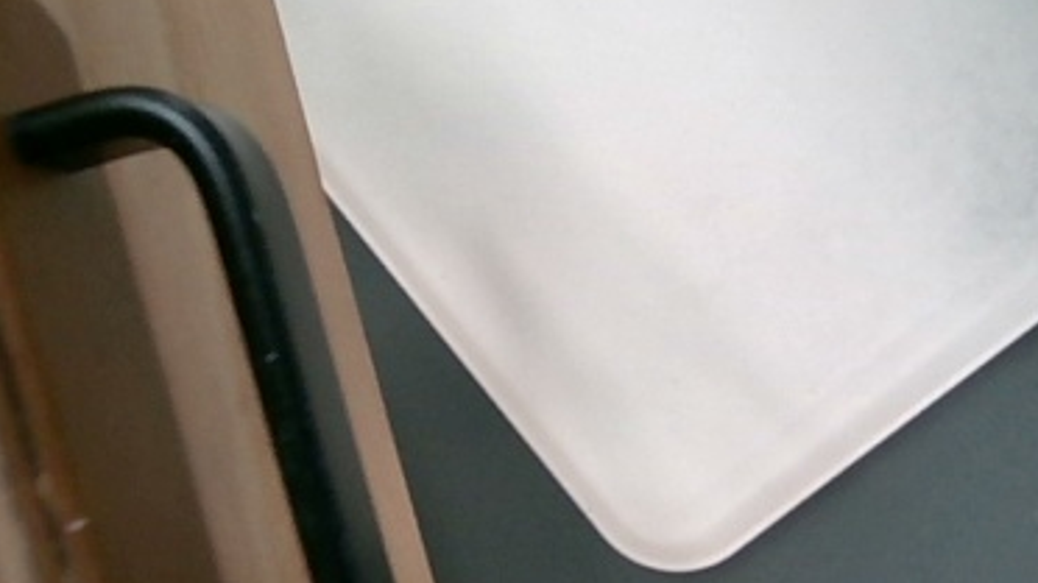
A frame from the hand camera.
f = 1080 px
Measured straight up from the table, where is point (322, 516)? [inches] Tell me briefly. Point (322, 516) is 10.2 inches above the table.
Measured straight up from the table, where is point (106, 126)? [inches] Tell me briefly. Point (106, 126) is 9.9 inches above the table.
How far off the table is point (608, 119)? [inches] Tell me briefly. Relative to the table, the height of point (608, 119) is 0.0 inches.
